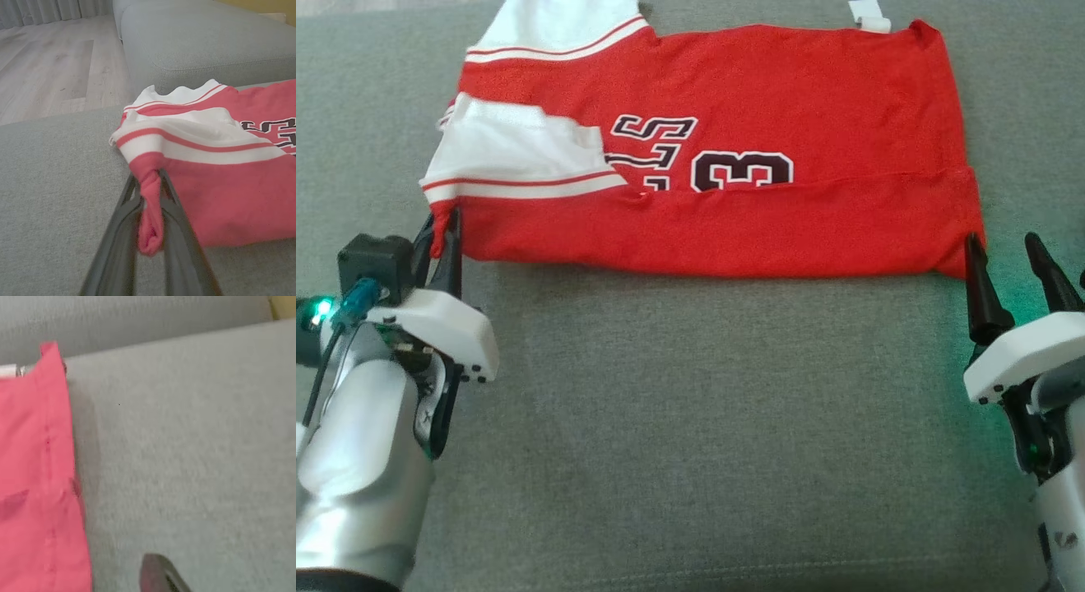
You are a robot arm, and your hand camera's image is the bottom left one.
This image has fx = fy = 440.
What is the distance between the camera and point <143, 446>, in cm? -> 22.5 centimeters.
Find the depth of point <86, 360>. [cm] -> 34.5 centimeters.
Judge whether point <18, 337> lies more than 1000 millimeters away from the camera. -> No.
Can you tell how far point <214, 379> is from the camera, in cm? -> 28.6 centimeters.
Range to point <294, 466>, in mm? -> 211 millimeters.
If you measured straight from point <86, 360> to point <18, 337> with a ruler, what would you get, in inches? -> 8.1 inches.
